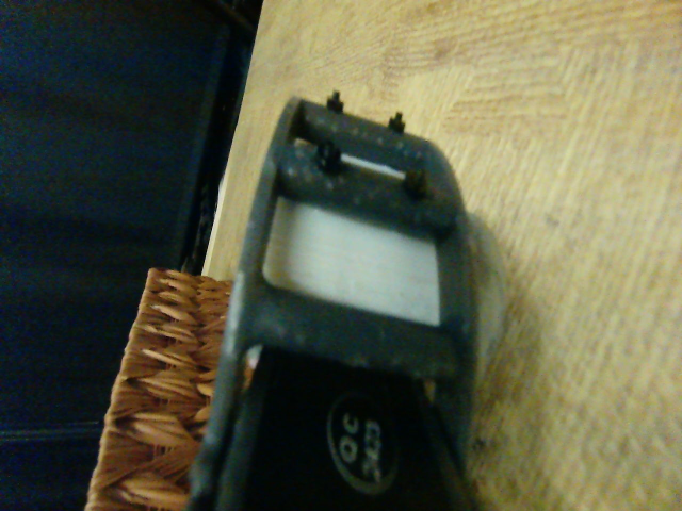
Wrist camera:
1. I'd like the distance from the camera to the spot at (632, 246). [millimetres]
Approximately 50 mm
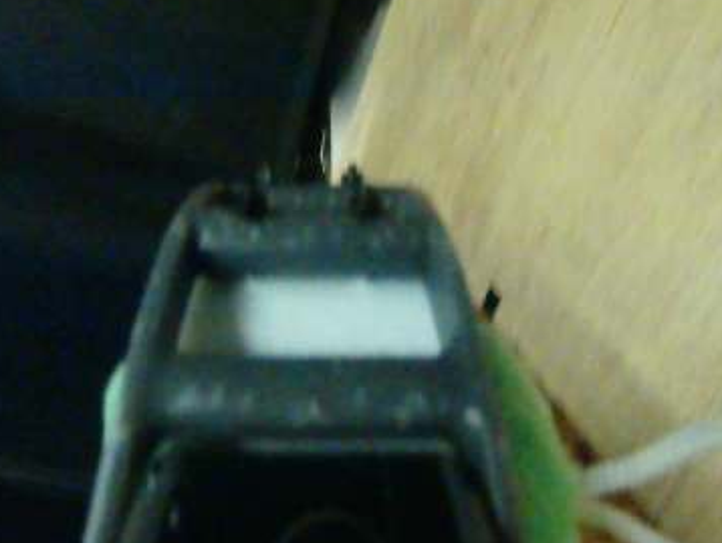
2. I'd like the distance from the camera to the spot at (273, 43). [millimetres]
Approximately 508 mm
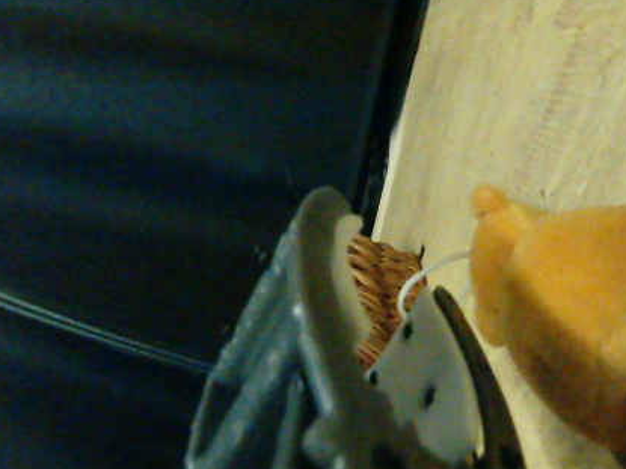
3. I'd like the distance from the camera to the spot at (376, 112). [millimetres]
Approximately 602 mm
